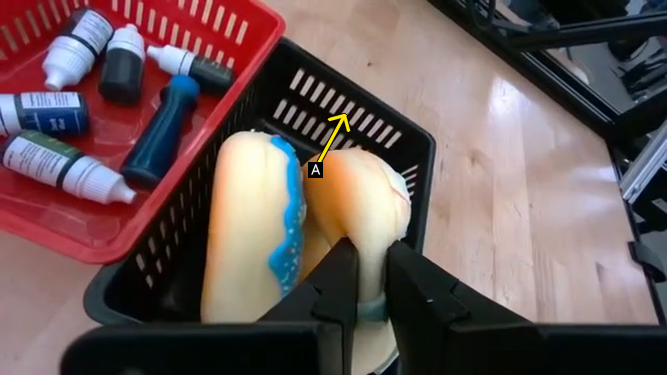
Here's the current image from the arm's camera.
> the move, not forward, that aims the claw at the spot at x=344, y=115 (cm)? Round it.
1 left, 3 up
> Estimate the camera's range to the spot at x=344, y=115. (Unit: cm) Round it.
20
